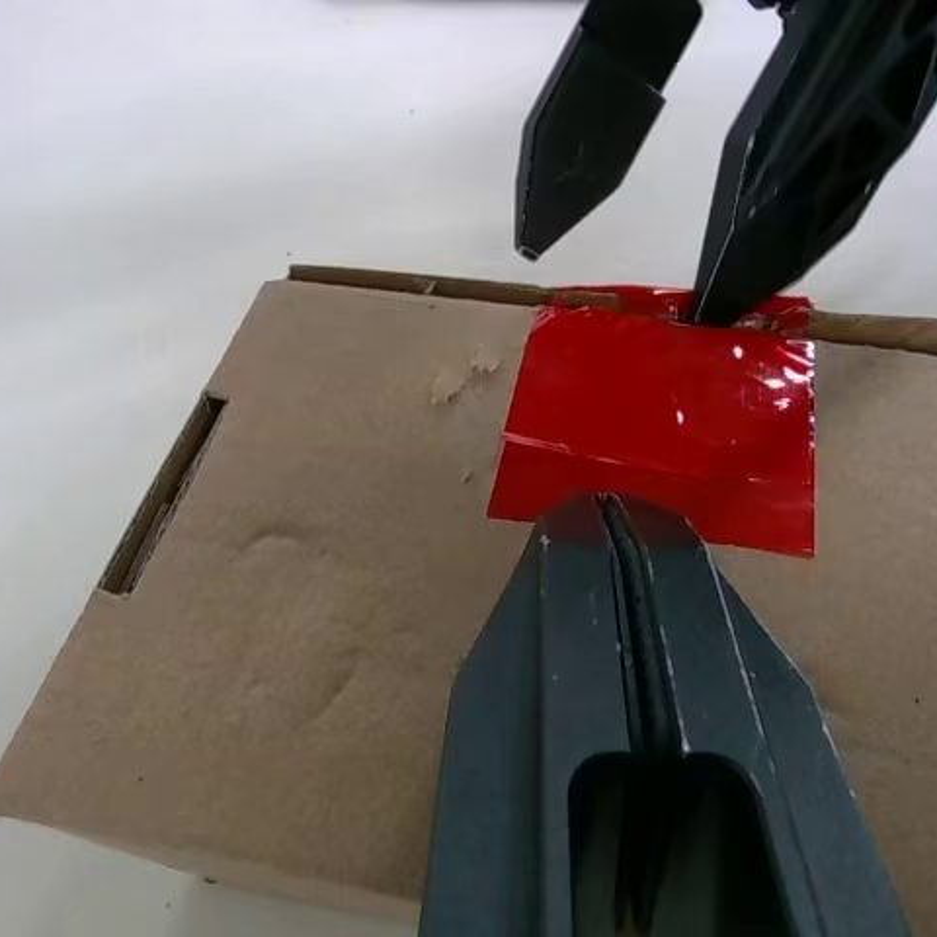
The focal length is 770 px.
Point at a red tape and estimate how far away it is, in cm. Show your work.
Pixel: (668, 420)
Opposite edges: (514, 395), (810, 431)
Size in the image = √((810 − 514)² + (431 − 395)²) = 298 px
Real size ≈ 4.5 cm
Depth = focal length × real size / size in the image = 770 × 4.5 / 298 = 11.6 cm
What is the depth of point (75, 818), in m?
0.09
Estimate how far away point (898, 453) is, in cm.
11.0
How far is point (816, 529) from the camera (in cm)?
10.5
